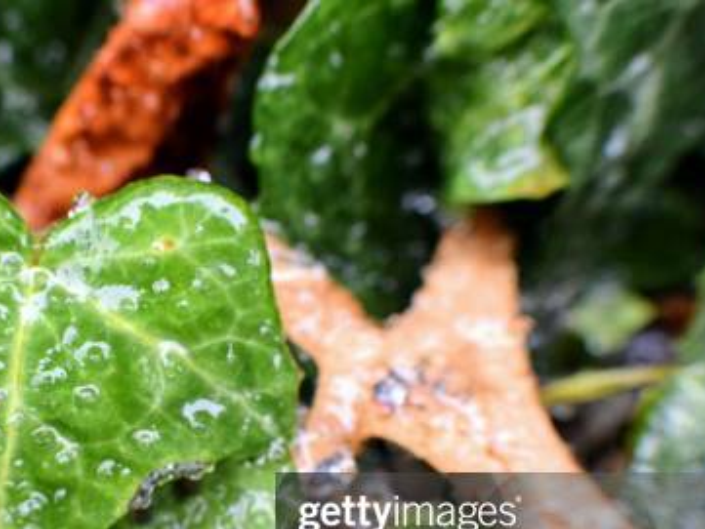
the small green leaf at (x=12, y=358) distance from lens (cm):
10.9
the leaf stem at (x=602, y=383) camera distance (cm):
14.2
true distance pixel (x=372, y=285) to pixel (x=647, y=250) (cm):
3.7
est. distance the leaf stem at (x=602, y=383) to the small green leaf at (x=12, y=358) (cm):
6.5
